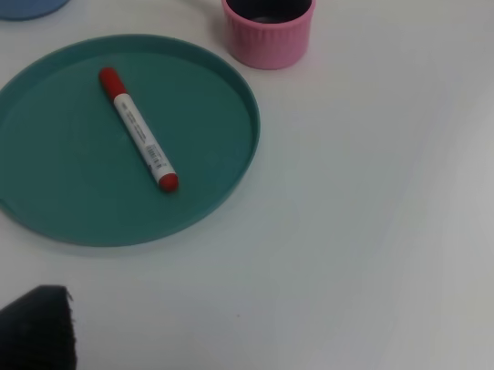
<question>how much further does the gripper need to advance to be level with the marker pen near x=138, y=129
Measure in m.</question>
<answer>0.355 m along the approach axis.</answer>
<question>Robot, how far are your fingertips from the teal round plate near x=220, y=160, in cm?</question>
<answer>About 36.7 cm.</answer>
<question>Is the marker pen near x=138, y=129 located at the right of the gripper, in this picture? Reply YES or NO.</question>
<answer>NO.</answer>
